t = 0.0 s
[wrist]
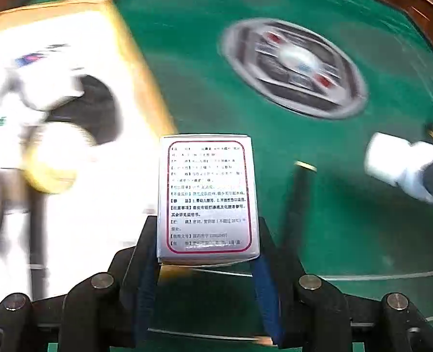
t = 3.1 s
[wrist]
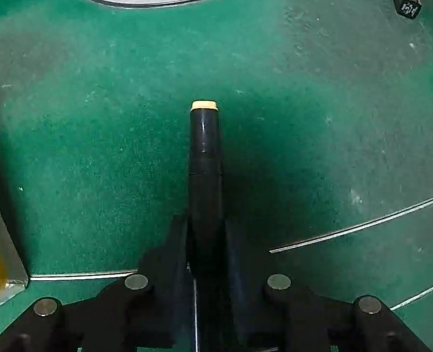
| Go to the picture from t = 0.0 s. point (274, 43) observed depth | 0.348 meters |
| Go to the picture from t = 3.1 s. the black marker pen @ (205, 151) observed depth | 0.127 meters |
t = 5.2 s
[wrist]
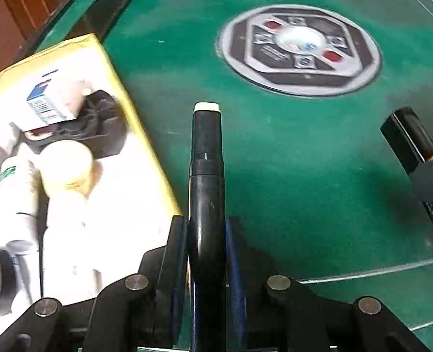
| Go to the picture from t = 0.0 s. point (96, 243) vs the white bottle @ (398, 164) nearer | The white bottle @ (398, 164) |
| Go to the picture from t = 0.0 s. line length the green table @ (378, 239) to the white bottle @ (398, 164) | 0.103 meters |
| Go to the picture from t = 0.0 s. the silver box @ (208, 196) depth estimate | 0.099 meters |
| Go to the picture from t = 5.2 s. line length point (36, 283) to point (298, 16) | 0.404 meters |
